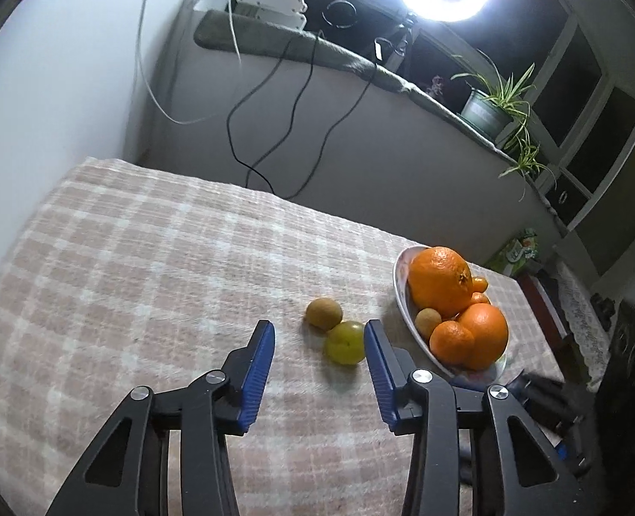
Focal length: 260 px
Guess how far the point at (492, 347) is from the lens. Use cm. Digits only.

19.4

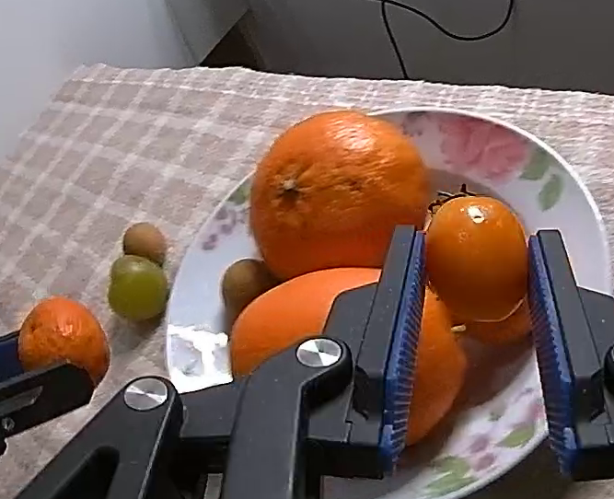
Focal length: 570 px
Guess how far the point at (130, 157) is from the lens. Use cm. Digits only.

39.7

